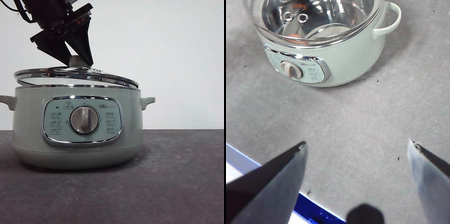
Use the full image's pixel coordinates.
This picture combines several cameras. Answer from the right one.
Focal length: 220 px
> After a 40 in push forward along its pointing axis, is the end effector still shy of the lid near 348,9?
no
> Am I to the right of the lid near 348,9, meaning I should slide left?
yes
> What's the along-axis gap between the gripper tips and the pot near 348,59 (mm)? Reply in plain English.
Along where the gripper points, the separation between its tips and the pot near 348,59 is 271 mm.
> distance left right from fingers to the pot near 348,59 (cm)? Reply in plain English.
Laterally, the pot near 348,59 lies away from the gripper tips by 2.3 cm to the left.
